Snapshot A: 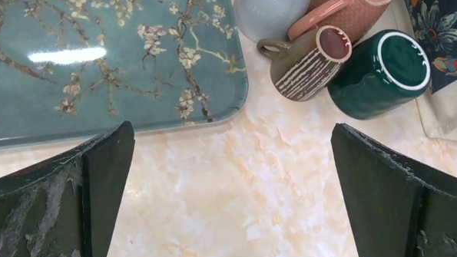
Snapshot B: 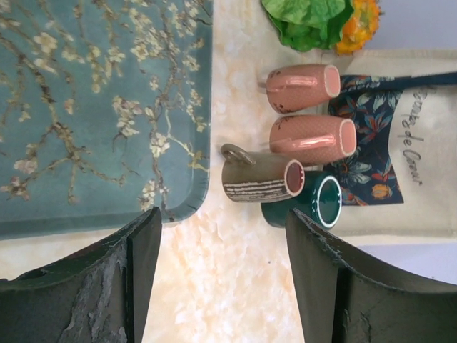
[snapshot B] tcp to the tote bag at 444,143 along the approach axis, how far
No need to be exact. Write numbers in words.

Eighteen centimetres.

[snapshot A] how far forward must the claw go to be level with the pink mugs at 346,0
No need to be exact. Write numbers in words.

Twenty-two centimetres.

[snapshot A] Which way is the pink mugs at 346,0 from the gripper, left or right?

Right.

